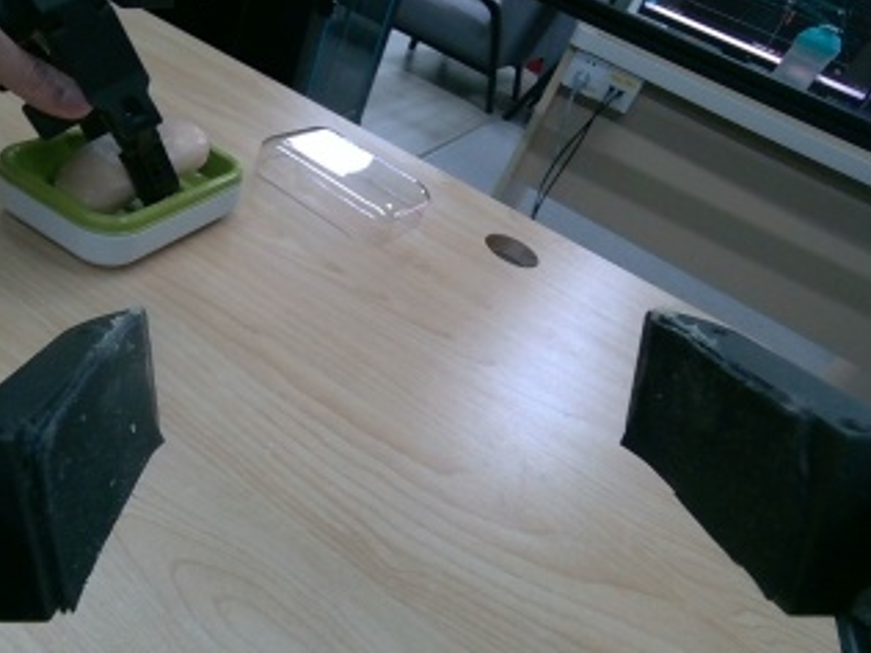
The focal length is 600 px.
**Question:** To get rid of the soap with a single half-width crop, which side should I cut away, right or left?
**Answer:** left

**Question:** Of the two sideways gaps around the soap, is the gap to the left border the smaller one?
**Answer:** yes

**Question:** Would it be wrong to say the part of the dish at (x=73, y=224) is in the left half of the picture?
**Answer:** no

